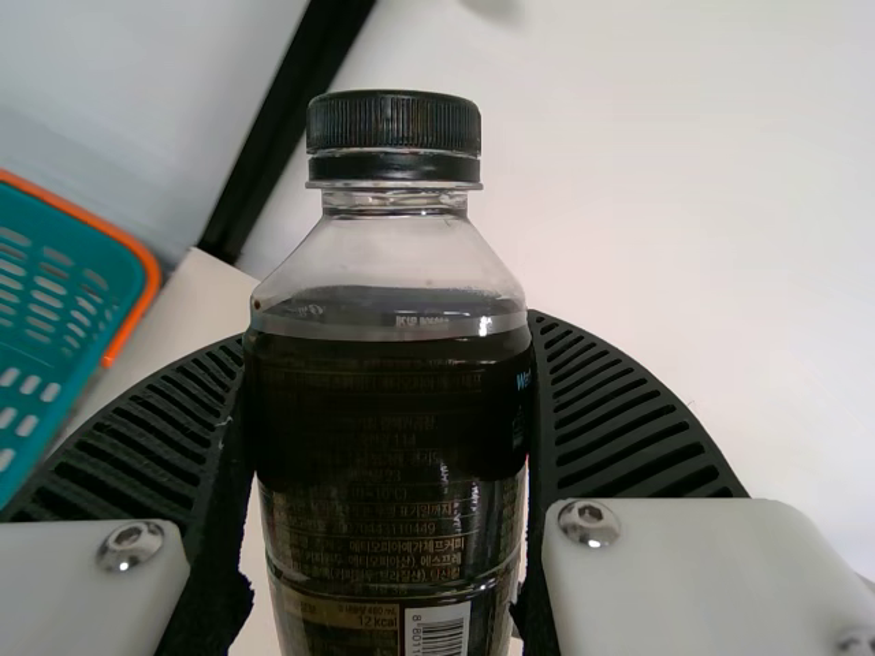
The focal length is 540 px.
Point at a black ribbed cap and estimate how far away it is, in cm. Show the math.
Location: (347, 122)
Edges: (306, 134), (480, 136)
Size in pixels = √((480 - 306)² + (136 - 134)²) = 174 px
Physical size ≈ 3.5 cm
Depth = focal length × physical size / size in pixels = 540 × 3.5 / 174 = 10.9 cm
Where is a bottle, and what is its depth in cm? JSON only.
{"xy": [387, 342], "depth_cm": 9.3}
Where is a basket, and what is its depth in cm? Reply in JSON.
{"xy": [79, 280], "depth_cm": 43.6}
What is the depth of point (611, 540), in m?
0.065
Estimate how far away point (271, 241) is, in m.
0.558
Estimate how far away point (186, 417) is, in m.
0.094
